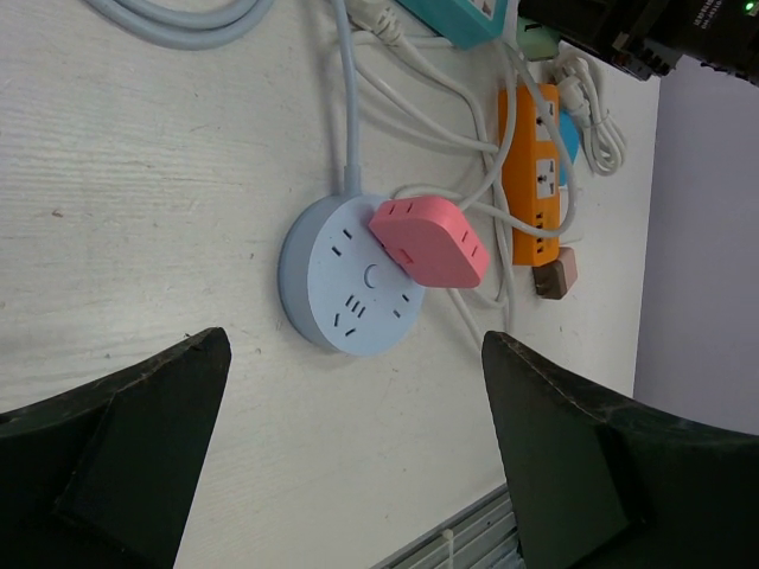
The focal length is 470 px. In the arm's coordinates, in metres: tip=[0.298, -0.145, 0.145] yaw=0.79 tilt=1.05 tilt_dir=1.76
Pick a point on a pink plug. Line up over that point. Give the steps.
Pink plug: at (428, 236)
Where the gripper would land: (189, 306)
Gap right in the image ≈ 0.101 m
Gap up in the image ≈ 0.037 m
Image right, in the arm's axes = (cos(yaw), sin(yaw)) = (cos(0.79), sin(0.79)) = (0.704, 0.710)
Image up, in the arm's axes = (-sin(yaw), cos(yaw)) = (-0.710, 0.704)
Move = gap right × image right + gap up × image up = 0.101 × (0.704, 0.710) + 0.037 × (-0.710, 0.704) = (0.045, 0.098) m
New position = tip + move = (0.298, -0.145) + (0.045, 0.098) = (0.343, -0.047) m
Distance to move = √(0.045² + 0.098²) = 0.108 m
Lined up before moving (within 0.02 m)? 0.108 ≥ 0.02, so no
